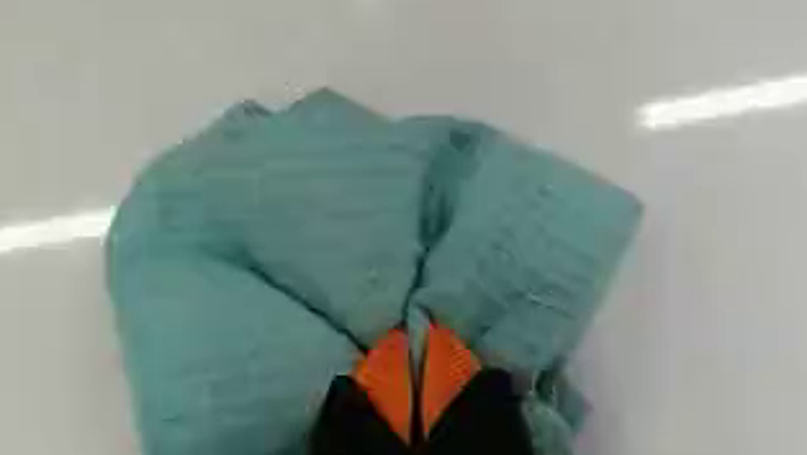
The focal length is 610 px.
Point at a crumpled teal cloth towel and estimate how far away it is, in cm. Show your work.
Location: (245, 240)
Edge pixels: (120, 338), (595, 313)
Apparent size = sqrt((595 - 120)**2 + (338 - 313)**2) = 476 px
Physical size ~ 14.0 cm
Distance from the camera = focal length * physical size / apparent size = 610 * 14.0 / 476 = 17.9 cm
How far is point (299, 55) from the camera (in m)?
0.258
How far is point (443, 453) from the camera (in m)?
0.128
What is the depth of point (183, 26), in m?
0.268
